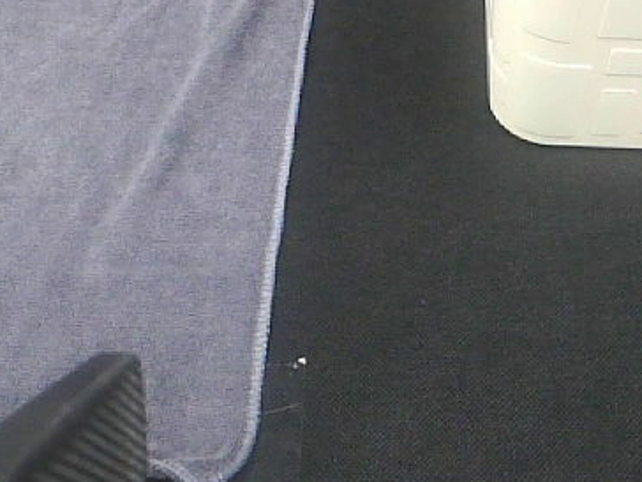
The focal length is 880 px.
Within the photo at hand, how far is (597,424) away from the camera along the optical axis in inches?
13.82

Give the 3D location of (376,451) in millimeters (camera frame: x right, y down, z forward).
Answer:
(22, 82, 352)

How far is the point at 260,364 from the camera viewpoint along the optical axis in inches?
14.86

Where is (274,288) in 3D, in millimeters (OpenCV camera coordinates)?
(-20, 21, 398)

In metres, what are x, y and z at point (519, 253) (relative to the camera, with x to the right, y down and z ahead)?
(0.091, 0.006, 0.400)

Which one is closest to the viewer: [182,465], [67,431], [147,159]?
[67,431]

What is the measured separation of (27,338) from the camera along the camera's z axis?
0.39 metres

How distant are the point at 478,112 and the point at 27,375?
245 millimetres

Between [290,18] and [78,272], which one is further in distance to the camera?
[290,18]

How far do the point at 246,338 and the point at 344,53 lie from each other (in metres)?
0.18

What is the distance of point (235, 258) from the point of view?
0.41 m

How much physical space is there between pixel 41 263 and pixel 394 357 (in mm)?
164

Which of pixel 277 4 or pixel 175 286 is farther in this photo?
pixel 277 4

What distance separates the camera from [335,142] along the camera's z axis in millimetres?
445

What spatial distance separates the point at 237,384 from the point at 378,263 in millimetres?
82

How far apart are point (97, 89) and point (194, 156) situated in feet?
0.24

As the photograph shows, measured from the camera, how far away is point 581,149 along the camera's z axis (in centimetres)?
43.3

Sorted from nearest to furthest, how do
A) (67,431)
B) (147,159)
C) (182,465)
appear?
(67,431)
(182,465)
(147,159)

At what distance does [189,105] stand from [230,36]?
0.06 m

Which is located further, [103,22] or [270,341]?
[103,22]

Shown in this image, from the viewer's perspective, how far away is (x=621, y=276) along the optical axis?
1.278ft

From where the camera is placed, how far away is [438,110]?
0.45 m

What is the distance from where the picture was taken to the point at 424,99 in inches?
18.06
